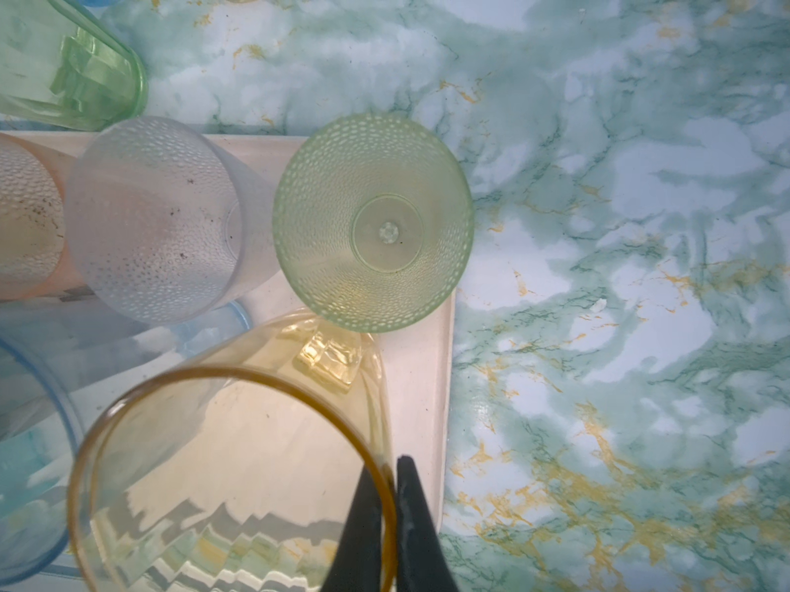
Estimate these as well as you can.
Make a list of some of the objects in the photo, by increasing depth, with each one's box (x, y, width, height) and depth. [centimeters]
- green textured cup: [274, 114, 200, 219], 12.5 cm
- clear textured cup: [65, 117, 213, 206], 13.1 cm

